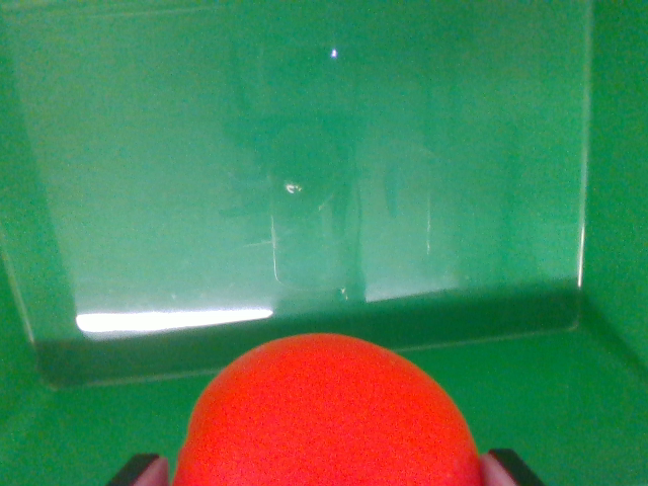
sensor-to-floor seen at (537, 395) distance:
35.4 cm
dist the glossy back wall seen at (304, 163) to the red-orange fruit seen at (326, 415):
24.6 cm
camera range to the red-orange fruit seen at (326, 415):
12.0 cm
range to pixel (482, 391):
36.0 cm
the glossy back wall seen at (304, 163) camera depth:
35.2 cm
